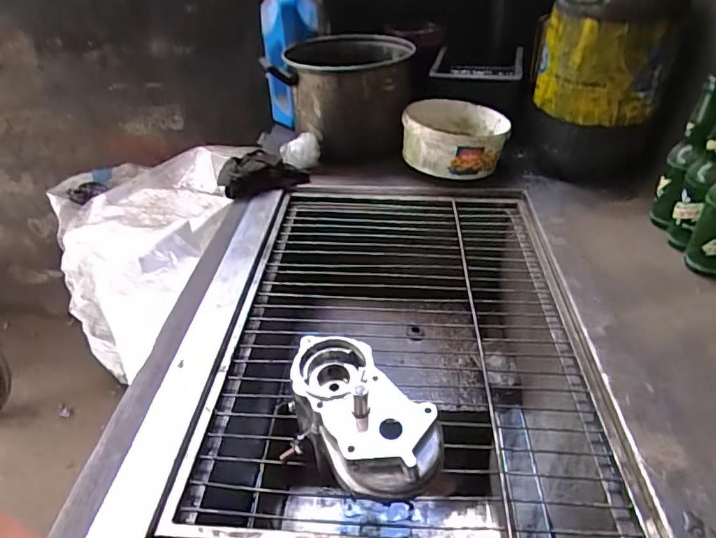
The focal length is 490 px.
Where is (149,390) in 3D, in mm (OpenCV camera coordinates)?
(-229, 133, 539)

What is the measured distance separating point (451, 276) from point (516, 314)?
0.361 ft

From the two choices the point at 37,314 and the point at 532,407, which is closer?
the point at 532,407

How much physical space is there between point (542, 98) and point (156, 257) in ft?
2.65

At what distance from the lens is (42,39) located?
1.45 meters

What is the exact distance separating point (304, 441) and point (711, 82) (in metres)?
0.68

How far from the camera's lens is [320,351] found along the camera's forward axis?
0.46 meters

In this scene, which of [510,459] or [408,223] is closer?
[510,459]

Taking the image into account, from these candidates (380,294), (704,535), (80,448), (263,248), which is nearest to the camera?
(704,535)

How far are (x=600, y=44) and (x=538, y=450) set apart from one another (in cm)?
61.6

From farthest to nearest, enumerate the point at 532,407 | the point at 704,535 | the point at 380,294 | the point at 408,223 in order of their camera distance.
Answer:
the point at 408,223, the point at 380,294, the point at 532,407, the point at 704,535

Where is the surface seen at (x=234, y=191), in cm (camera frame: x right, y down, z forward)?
(-23.1, -14.5, 92.1)

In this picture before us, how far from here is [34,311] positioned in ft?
6.84

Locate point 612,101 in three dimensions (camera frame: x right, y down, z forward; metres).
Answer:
(0.411, -0.269, 0.794)

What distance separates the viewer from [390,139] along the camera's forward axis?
102.1cm

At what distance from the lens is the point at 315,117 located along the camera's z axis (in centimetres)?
96.3

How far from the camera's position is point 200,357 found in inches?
23.04

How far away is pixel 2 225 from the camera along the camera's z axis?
190.9 cm

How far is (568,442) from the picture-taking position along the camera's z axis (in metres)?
0.51

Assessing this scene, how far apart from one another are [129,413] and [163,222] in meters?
0.68

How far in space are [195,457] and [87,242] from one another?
2.360 ft

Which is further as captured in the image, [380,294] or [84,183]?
[84,183]

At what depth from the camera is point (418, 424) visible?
39.8 cm
